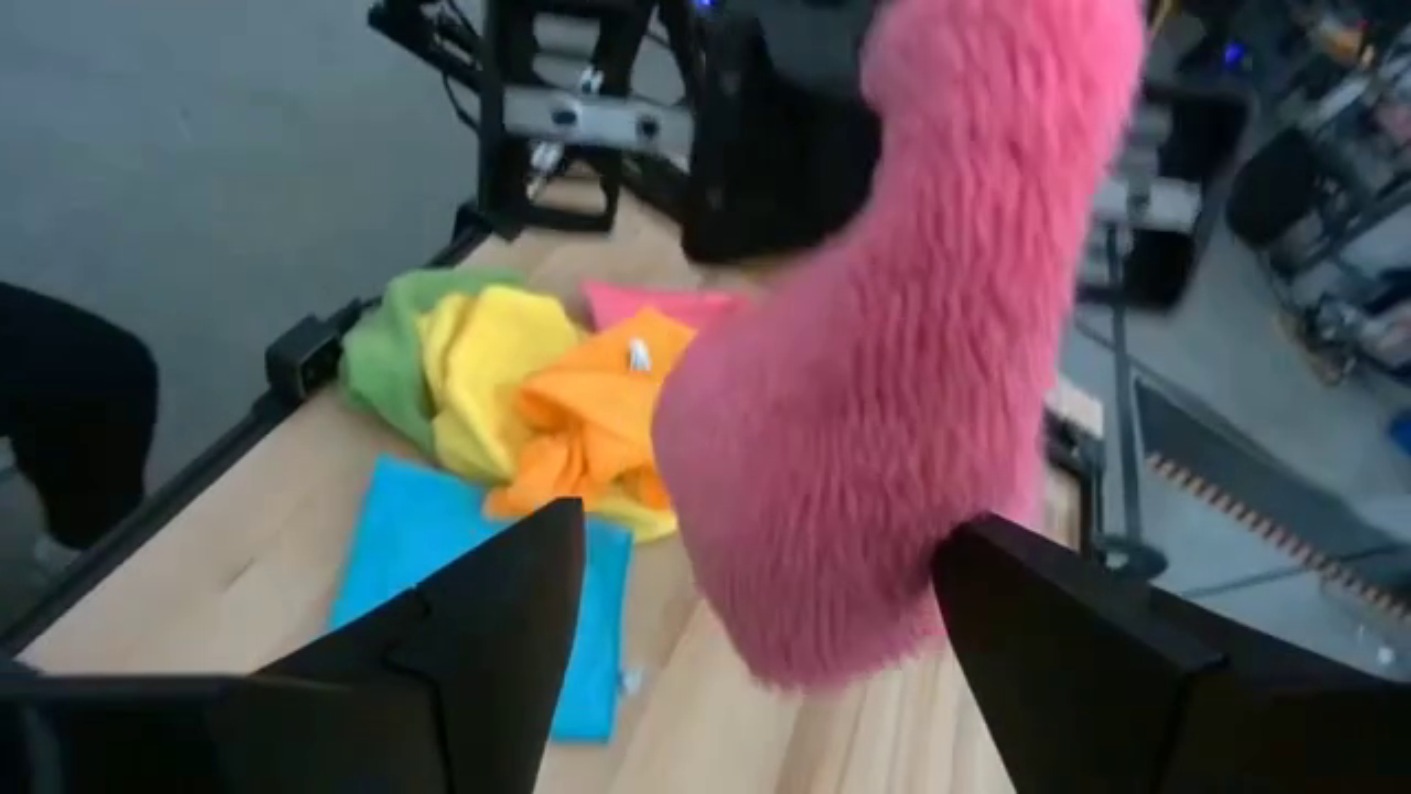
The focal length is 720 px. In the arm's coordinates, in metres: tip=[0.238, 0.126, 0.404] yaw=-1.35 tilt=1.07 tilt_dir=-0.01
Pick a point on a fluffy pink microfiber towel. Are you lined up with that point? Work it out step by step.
Fluffy pink microfiber towel: at (849, 409)
Where the gripper would land, going straight down: (768, 527)
Error right in the image ≈ 0.004 m
Error up in the image ≈ 0.010 m
Image right, in the arm's axes = (cos(yaw), sin(yaw)) = (cos(-1.35), sin(-1.35)) = (0.219, -0.976)
Image up, in the arm's axes = (-sin(yaw), cos(yaw)) = (0.976, 0.219)
Move = error right × image right + error up × image up = 0.004 × (0.219, -0.976) + 0.010 × (0.976, 0.219) = (0.011, -0.002) m
Goal = tip + move = (0.238, 0.126) + (0.011, -0.002) = (0.249, 0.124) m
Distance to move = √(0.011² + (-0.002)²) = 0.011 m
Lined up (within 0.02 m)? 0.011 < 0.02, so yes
